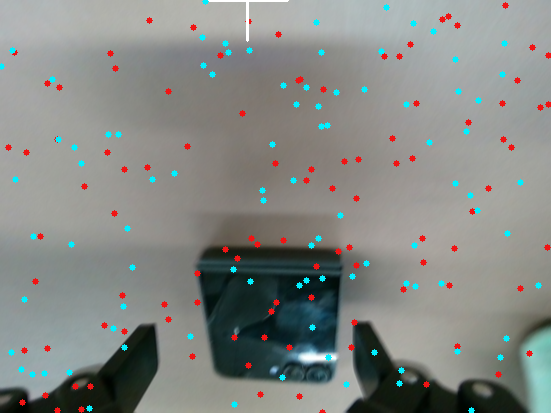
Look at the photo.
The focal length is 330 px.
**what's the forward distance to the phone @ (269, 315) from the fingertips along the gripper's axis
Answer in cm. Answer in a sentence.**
The approach depth from the fingertips to the phone @ (269, 315) is about 0.7 cm.

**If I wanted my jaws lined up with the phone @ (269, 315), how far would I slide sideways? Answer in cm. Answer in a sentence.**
The left/right displacement of the phone @ (269, 315) relative to the tool tip is 0.7 cm to the right.

